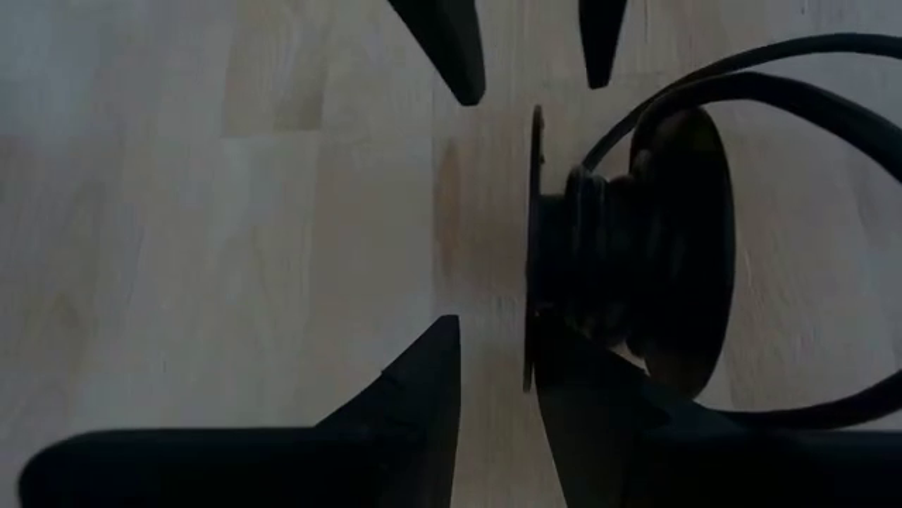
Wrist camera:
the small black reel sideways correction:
right 2.8 centimetres
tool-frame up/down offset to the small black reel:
up 2.5 centimetres
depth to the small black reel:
10.0 centimetres
